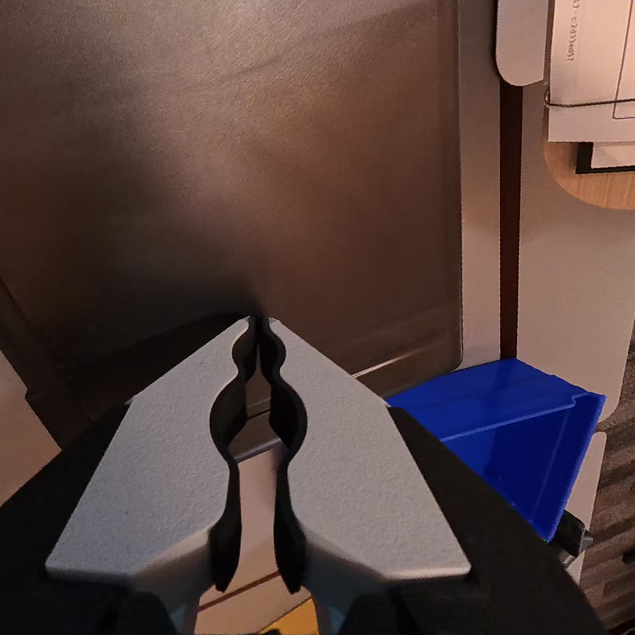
If you measured from the camera, would point (503, 184) or the cabinet @ (156, 86) be closer? Answer in a sentence.

The cabinet @ (156, 86) is closer to the camera.

Which has the larger depth value, point (625, 352) or point (18, 99)? Answer in a sentence.

The more distant is point (625, 352).

Report the depth value at point (77, 466). Use centimeters. Tell me briefly.

About 7.2 cm.

Relative to the camera, is point (406, 195) nearer than point (571, 8)?

yes

How far does point (371, 130) lie from the point of view of this shot? Use centimeters. Tell me briefly.

Somewhere near 14.6 cm.

